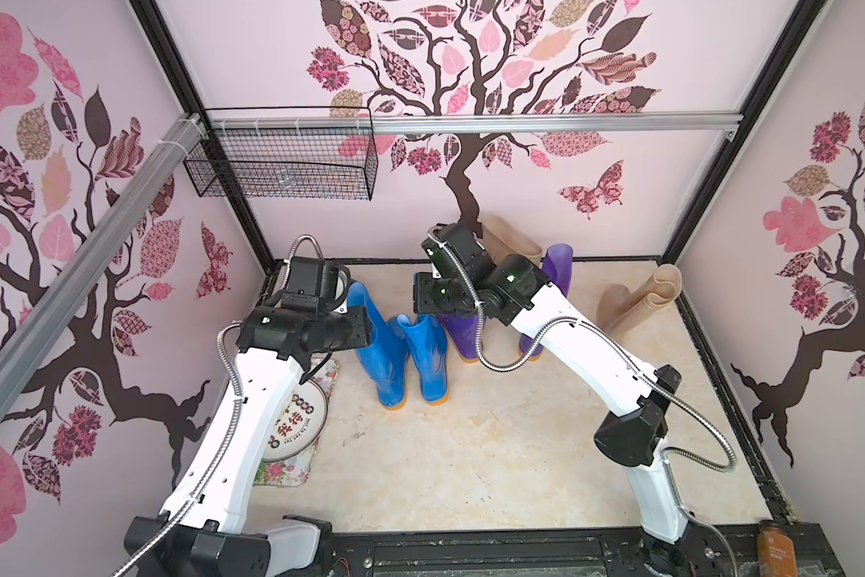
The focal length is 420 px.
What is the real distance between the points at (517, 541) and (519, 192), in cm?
81.5
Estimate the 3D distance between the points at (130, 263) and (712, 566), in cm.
115.3
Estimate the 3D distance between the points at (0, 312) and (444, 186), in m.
0.852
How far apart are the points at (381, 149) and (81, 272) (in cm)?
62.7
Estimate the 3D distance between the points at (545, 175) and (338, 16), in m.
0.573
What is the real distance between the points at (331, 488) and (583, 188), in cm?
93.8
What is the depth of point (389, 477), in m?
0.855
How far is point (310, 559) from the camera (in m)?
0.633
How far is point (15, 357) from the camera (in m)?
0.514
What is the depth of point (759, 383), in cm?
93.6
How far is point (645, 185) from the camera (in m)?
1.174
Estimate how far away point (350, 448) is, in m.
0.883
